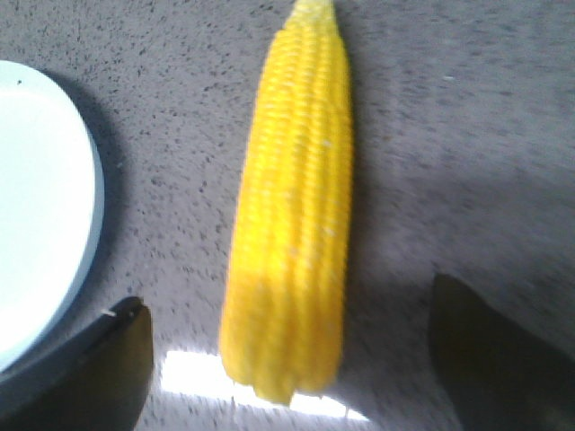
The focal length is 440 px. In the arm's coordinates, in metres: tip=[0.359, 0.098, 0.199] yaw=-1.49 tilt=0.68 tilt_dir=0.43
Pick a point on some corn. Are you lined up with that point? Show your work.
Corn: at (282, 316)
Spot straight below the gripper: (333, 326)
Offset right in the picture ≈ -0.017 m
Offset up in the picture ≈ 0.004 m
Picture right, in the arm's axes = (cos(yaw), sin(yaw)) = (cos(-1.49), sin(-1.49)) = (0.081, -0.997)
Picture up, in the arm's axes = (-sin(yaw), cos(yaw)) = (0.997, 0.081)
Move = offset right · picture right + offset up · picture up = -0.017 · (0.081, -0.997) + 0.004 · (0.997, 0.081) = (0.003, 0.017) m
Target = tip + move = (0.359, 0.098) + (0.003, 0.017) = (0.362, 0.115) m
Length of the move = √(0.003² + 0.017²) = 0.017 m
Lined up (within 0.02 m)? 0.017 < 0.02, so yes
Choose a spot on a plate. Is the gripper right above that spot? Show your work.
Plate: at (50, 170)
Spot straight below the gripper: (333, 326)
Offset right in the picture ≈ -0.162 m
Offset up in the picture ≈ 0.090 m
Picture right, in the arm's axes = (cos(yaw), sin(yaw)) = (cos(-1.49), sin(-1.49)) = (0.081, -0.997)
Picture up, in the arm's axes = (-sin(yaw), cos(yaw)) = (0.997, 0.081)
Move = offset right · picture right + offset up · picture up = -0.162 · (0.081, -0.997) + 0.090 · (0.997, 0.081) = (0.077, 0.169) m
Target = tip + move = (0.359, 0.098) + (0.077, 0.169) = (0.436, 0.267) m
Length of the move = √(0.077² + 0.169²) = 0.186 m
Lined up (within 0.02 m)? 0.186 ≥ 0.02, so no
